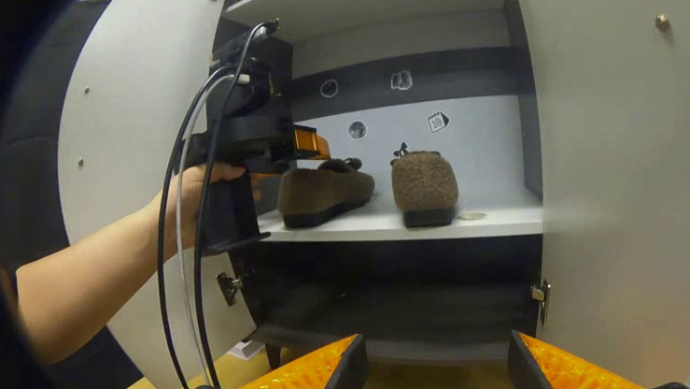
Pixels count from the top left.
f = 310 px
Which sits further from the lens, the spot at pixel (289, 57) or the shelf at pixel (492, 222)?
the spot at pixel (289, 57)
Answer this for the image: the spot at pixel (389, 52) closer to the camera than the spot at pixel (513, 98)? Yes or no?
no
Pick the farther one: the spot at pixel (473, 42) or the spot at pixel (456, 236).
the spot at pixel (473, 42)
Measure the shelf at pixel (492, 222) to the spot at pixel (210, 320), straight line.
approx. 42.6 cm
Find the depth of the spot at pixel (210, 320).
approx. 38.7 cm
